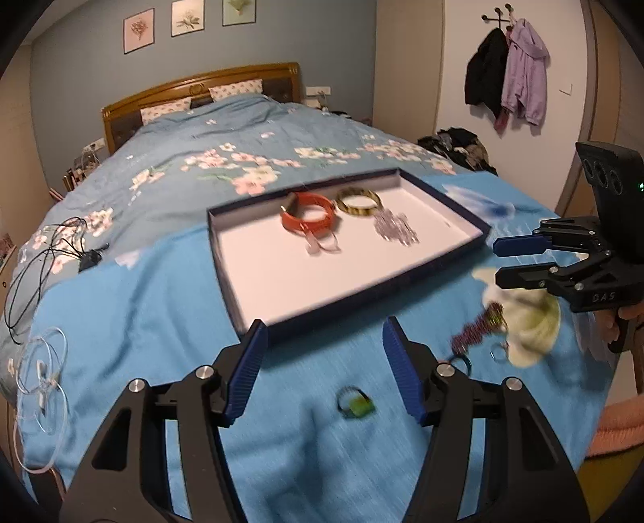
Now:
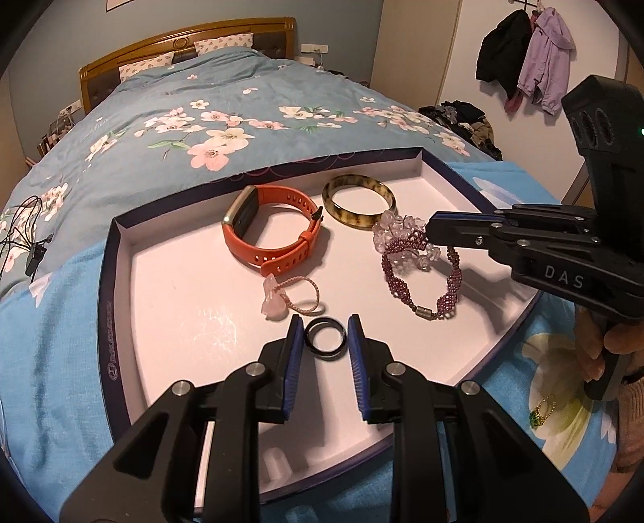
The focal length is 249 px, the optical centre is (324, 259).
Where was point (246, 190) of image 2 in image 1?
[292, 196]
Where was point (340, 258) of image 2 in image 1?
[347, 229]
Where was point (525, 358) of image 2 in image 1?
[475, 278]
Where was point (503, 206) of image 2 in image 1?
[466, 200]
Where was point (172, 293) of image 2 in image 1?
[251, 248]
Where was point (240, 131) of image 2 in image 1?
[269, 168]
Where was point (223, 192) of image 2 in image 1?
[274, 198]
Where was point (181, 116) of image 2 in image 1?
[215, 156]
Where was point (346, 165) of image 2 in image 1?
[348, 182]
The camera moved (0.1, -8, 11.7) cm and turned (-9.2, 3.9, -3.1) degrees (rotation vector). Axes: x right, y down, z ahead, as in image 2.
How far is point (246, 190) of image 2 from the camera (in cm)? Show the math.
Same point in image 1: (292, 196)
Lens distortion: small
Corrected for the turn = (292, 196) rotated by (9.2, -3.9, 3.1) degrees = (277, 148)
Disparity in y = 148 − 190 = -42 px
Pixels from centre = 148 − 259 = -111 px
Depth = (focal length × move down − pixels from centre × move ahead) ÷ disparity = (249 × (-8) − (-111) × 11.7) ÷ (-42) = (-1992 − (-1298.7)) ÷ (-42) = -693.3 ÷ (-42) = 16.5 cm
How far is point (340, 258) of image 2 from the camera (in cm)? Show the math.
Same point in image 1: (347, 229)
Lens distortion: small
Corrected for the turn = (347, 229) rotated by (9.2, -3.9, 3.1) degrees = (333, 188)
Disparity in y = 188 − 258 = -70 px
Pixels from centre = 188 − 259 = -71 px
Depth = (focal length × move down − pixels from centre × move ahead) ÷ disparity = (249 × (-8) − (-71) × 11.7) ÷ (-70) = (-1992 − (-830.7)) ÷ (-70) = -1161.3 ÷ (-70) = 16.6 cm
